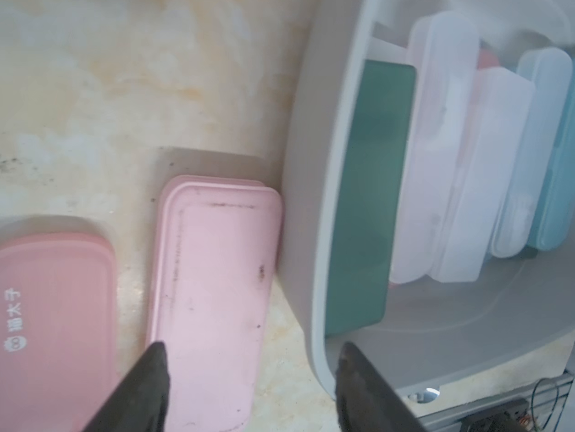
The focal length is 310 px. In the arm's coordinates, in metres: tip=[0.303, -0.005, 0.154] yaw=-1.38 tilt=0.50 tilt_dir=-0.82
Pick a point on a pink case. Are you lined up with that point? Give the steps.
Pink case: at (219, 220)
Going straight down, the gripper lands at: (166, 221)
Offset right in the image ≈ 0.036 m
Offset up in the image ≈ -0.004 m
Image right, in the arm's axes = (cos(yaw), sin(yaw)) = (cos(-1.38), sin(-1.38)) = (0.190, -0.982)
Image up, in the arm's axes = (-sin(yaw), cos(yaw)) = (0.982, 0.190)
Move = offset right × image right + offset up × image up = 0.036 × (0.190, -0.982) + (-0.004) × (0.982, 0.190) = (0.003, -0.036) m
New position = tip + move = (0.303, -0.005) + (0.003, -0.036) = (0.306, -0.041) m
Distance to move = √(0.003² + (-0.036)²) = 0.036 m
Lined up (within 0.02 m)? 0.036 ≥ 0.02, so no
